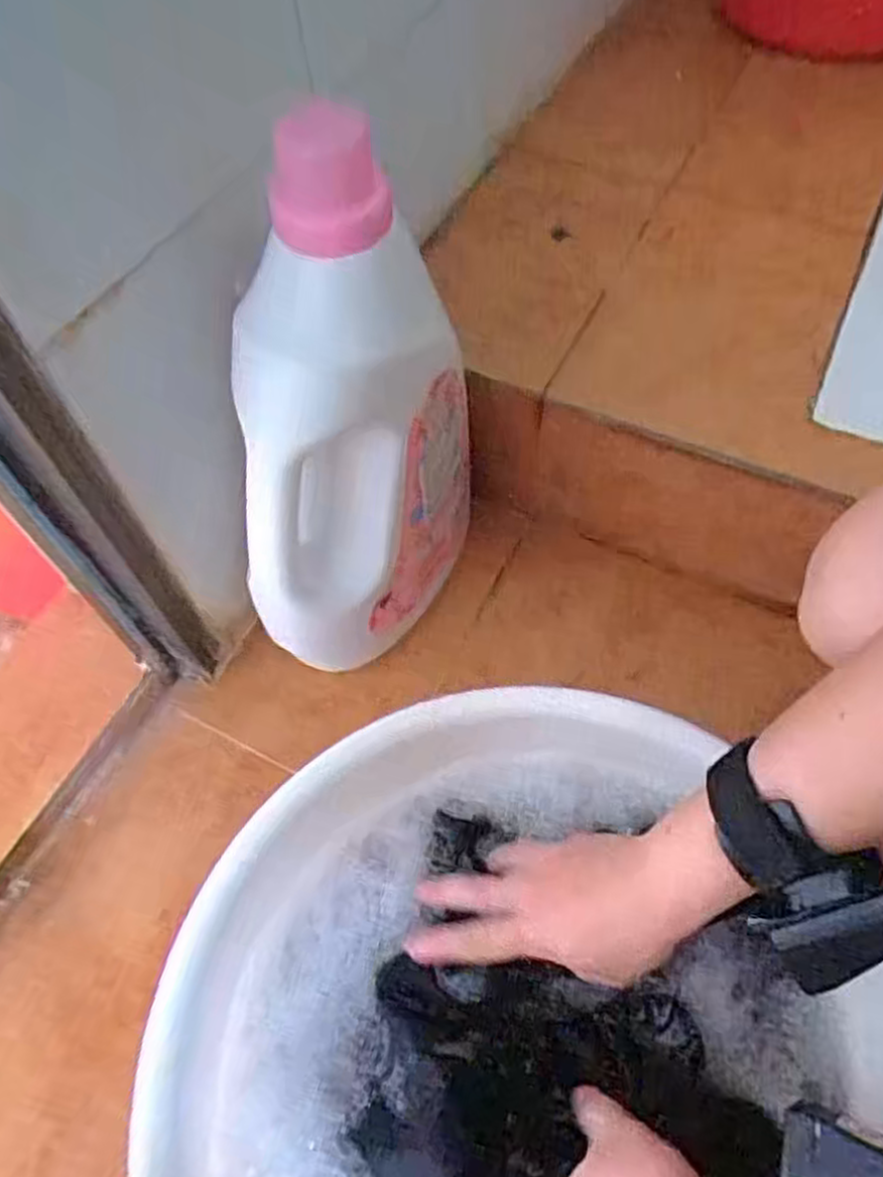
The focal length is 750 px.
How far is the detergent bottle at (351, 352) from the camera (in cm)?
46.9
